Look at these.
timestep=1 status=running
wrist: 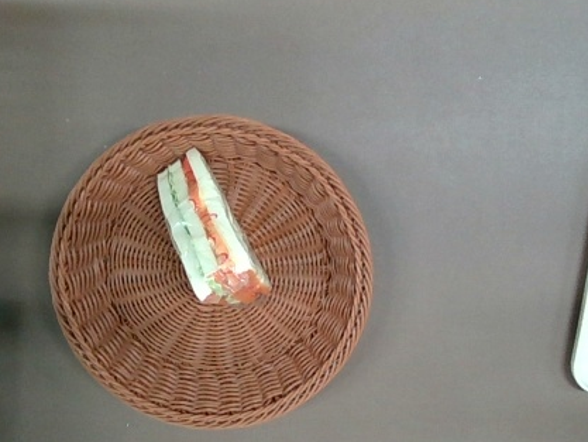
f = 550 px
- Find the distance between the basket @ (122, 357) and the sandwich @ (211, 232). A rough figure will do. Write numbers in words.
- Seven inches
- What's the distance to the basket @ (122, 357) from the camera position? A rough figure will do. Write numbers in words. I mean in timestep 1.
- Twenty-one inches
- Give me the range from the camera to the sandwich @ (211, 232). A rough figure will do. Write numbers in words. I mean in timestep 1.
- Seventeen inches
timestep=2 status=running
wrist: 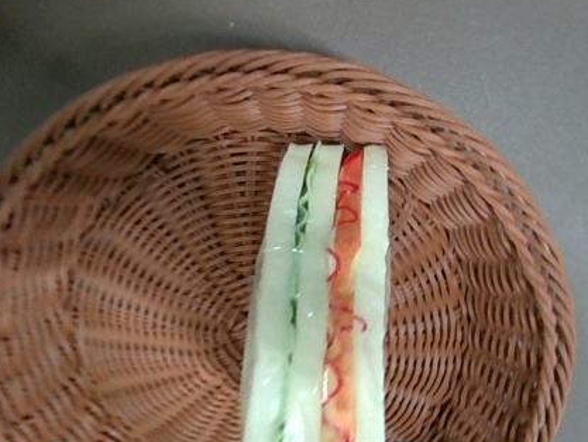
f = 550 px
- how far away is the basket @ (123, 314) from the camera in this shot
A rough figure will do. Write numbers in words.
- Twelve inches
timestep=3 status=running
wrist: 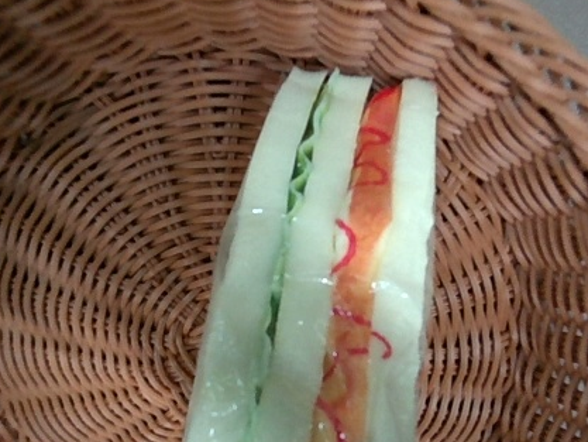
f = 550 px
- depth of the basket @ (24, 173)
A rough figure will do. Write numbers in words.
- Eight inches
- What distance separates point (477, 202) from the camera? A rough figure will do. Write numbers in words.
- Eight inches
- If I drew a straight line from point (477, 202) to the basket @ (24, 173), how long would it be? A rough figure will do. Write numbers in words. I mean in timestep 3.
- Six inches
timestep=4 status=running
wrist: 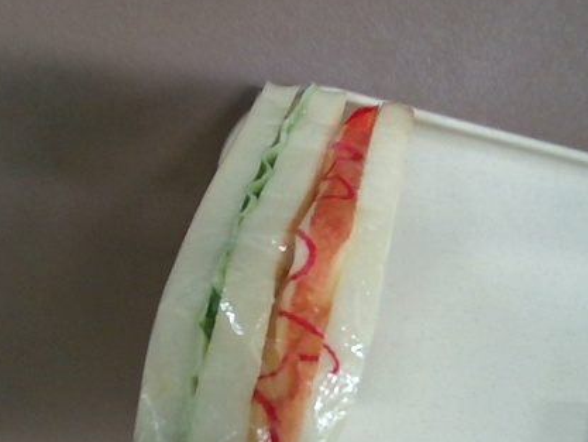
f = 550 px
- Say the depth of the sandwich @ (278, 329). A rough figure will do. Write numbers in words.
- Four inches
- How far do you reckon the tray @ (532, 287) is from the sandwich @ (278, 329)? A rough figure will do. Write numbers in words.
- Six inches
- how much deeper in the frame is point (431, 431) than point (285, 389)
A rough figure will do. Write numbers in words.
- Five inches
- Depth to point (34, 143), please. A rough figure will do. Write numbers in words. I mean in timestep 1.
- Twenty-one inches
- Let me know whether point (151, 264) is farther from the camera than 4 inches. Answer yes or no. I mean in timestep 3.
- Yes
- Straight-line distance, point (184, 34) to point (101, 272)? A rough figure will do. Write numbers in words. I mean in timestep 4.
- Four inches
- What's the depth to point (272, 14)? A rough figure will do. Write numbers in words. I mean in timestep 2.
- Ten inches
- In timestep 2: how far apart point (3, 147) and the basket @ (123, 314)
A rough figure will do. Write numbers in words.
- Four inches
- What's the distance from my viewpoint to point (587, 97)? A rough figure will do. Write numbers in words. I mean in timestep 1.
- Twenty-one inches
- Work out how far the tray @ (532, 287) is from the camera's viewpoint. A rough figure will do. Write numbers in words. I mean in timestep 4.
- Eight inches
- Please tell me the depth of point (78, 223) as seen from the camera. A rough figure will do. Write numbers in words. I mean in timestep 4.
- Eight inches
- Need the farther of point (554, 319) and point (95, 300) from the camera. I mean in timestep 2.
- Point (95, 300)
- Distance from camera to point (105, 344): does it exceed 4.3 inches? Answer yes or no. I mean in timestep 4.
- Yes
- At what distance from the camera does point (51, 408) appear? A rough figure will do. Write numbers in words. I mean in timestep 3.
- Nine inches
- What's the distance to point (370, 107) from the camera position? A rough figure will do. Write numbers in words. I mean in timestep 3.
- Six inches
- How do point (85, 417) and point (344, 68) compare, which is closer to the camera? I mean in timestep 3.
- Point (344, 68)
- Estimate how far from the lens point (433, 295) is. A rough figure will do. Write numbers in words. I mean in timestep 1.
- Twenty-two inches
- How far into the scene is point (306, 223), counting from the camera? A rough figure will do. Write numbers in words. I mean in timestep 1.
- Twenty-one inches
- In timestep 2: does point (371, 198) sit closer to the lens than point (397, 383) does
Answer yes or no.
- Yes
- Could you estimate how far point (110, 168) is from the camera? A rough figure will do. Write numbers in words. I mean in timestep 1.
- Nineteen inches
